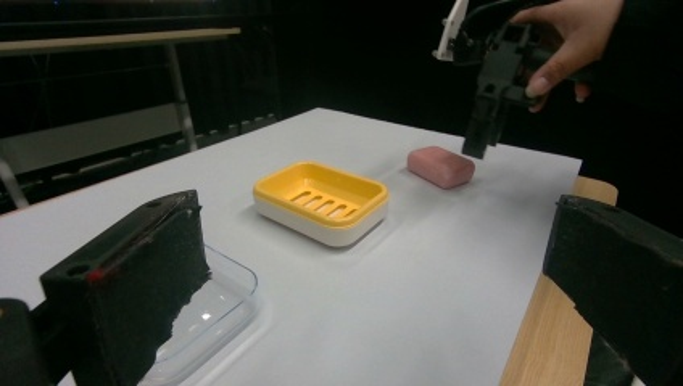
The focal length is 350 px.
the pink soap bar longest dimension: 8.0 cm
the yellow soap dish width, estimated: 13.6 cm
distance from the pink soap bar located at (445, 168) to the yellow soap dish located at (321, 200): 15.9 cm
